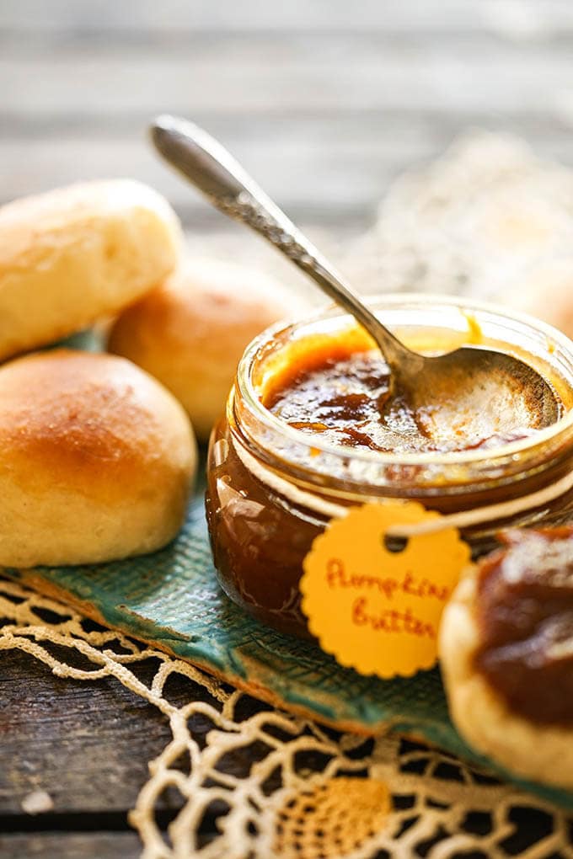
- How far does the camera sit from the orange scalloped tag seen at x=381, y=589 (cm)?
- about 38.4 cm
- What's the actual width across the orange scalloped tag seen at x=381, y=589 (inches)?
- about 1.6 in
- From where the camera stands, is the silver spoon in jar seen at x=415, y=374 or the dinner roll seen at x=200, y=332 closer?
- the silver spoon in jar
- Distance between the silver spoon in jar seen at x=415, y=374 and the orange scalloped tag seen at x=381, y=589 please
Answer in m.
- about 0.069 m
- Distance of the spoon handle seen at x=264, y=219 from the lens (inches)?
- about 18.0 in
